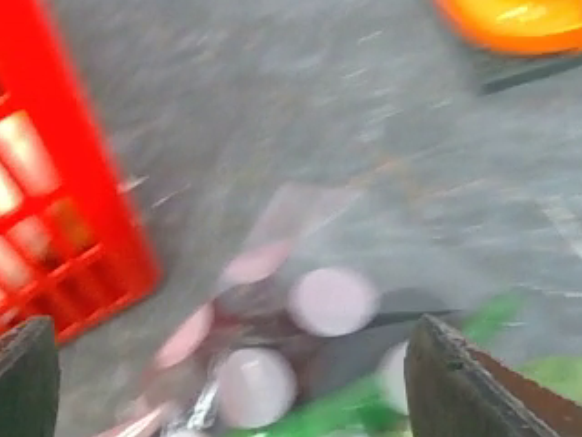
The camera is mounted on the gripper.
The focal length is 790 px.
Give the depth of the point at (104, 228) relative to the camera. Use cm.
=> The camera is 30.8 centimetres from the point at (104, 228).
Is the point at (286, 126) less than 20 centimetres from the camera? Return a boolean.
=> False
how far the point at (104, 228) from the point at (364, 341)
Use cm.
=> I get 11.7 centimetres.
